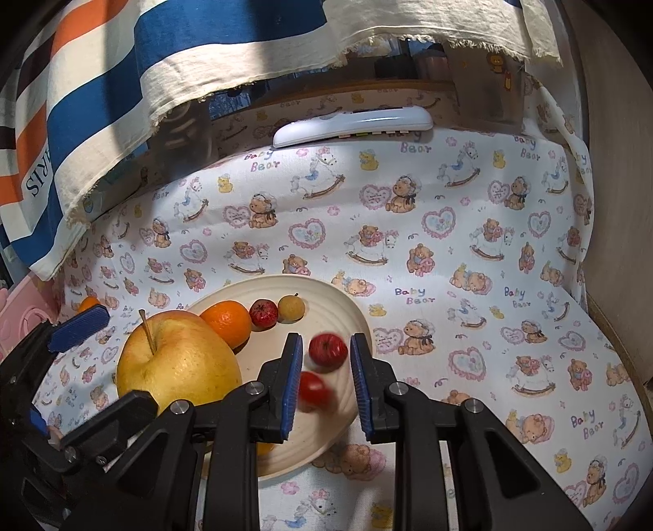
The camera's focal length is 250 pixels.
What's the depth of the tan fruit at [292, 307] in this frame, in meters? 0.215 m
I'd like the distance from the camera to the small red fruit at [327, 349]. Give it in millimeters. 167 mm
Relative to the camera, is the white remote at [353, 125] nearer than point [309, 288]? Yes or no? yes
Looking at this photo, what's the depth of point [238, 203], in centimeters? 21.9 cm
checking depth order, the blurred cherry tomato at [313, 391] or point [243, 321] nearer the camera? the blurred cherry tomato at [313, 391]
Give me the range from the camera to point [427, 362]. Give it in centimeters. 16.6 cm
